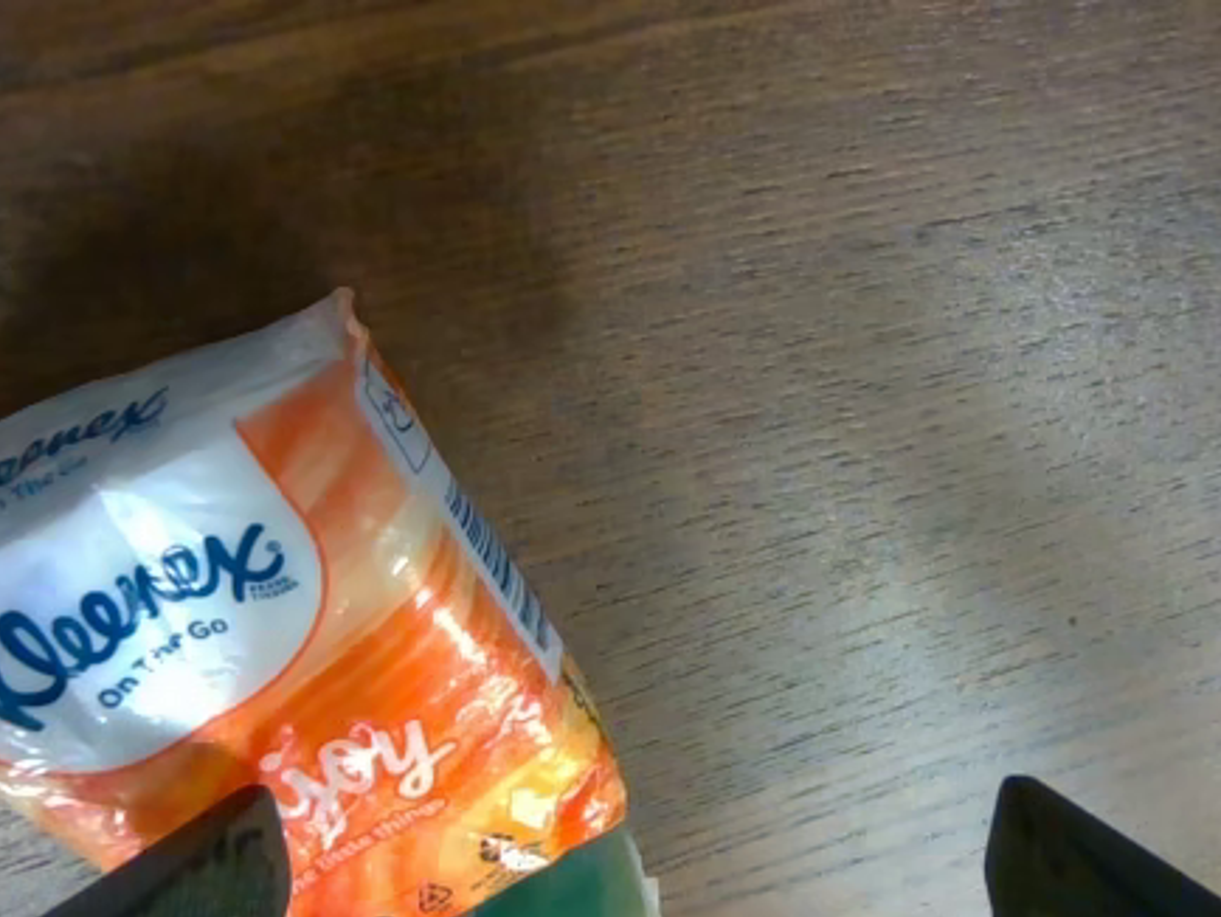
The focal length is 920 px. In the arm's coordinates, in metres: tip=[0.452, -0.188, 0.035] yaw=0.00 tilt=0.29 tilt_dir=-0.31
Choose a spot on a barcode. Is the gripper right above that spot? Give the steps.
Barcode: pixel (476, 530)
Going straight down, the gripper lands at: (589, 699)
Error right in the picture ≈ -0.011 m
Error up in the picture ≈ 0.026 m
Picture right, in the arm's axes = (cos(yaw), sin(yaw)) = (cos(0.00), sin(0.00)) = (1.000, 0.000)
Picture up, in the arm's axes = (-sin(yaw), cos(yaw)) = (0.000, 1.000)
Move = error right × picture right + error up × picture up = -0.011 × (1.000, 0.000) + 0.026 × (0.000, 1.000) = (-0.011, 0.026) m
New position = tip + move = (0.452, -0.188) + (-0.011, 0.026) = (0.441, -0.162) m
Distance to move = √((-0.011)² + 0.026²) = 0.028 m
Lined up (within 0.02 m)? 0.028 ≥ 0.02, so no
